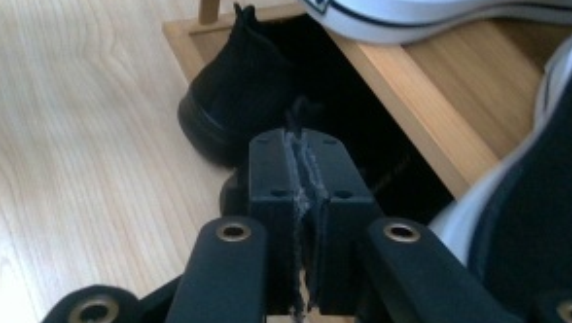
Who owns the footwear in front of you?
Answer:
I can't tell from the photo who owns it.
closer to camera: the spot at pixel [452, 30] or the spot at pixel [131, 248]?
Answer:
The spot at pixel [452, 30].
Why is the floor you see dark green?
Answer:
It isn't; it's light wood-coloured.
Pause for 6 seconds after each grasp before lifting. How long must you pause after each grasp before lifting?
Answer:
I must pause for 6 seconds after each grasp.
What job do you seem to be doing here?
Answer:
I seem to be handling shoes at a wooden rack.
